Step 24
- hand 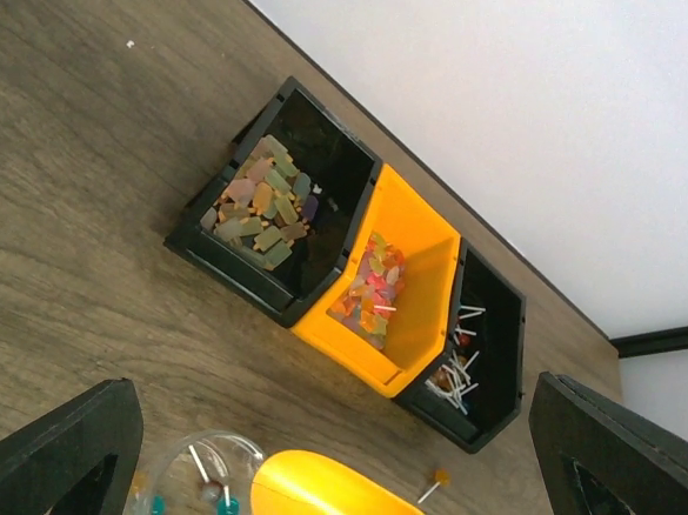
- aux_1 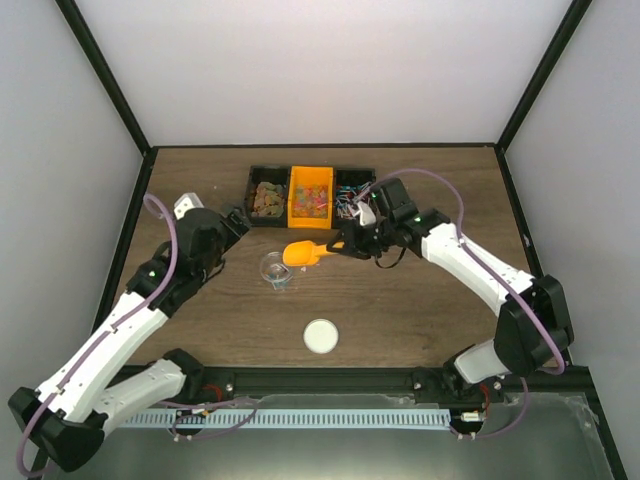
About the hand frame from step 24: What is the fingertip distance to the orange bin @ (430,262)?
Approx. 0.405 meters.
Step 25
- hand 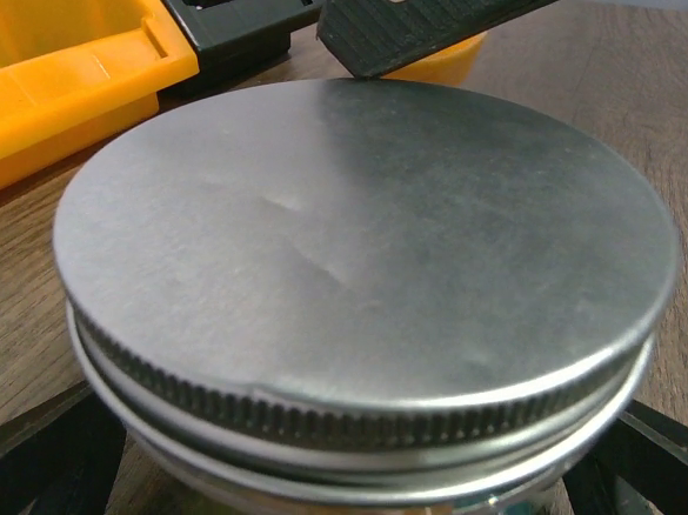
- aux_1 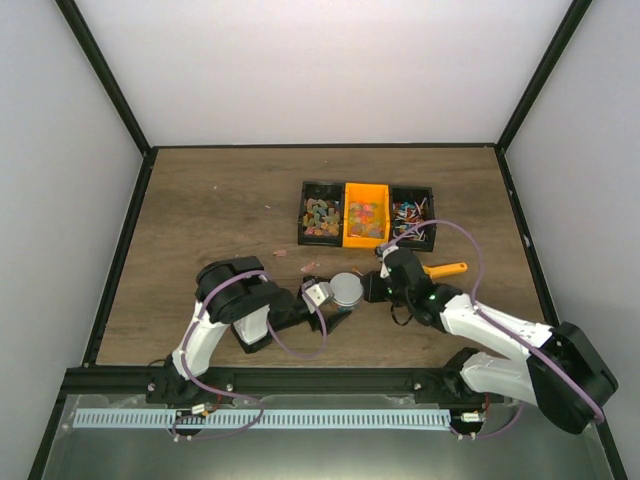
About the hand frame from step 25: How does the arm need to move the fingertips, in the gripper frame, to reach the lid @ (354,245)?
0.002 meters right, 0.046 meters up, 0.018 meters back.
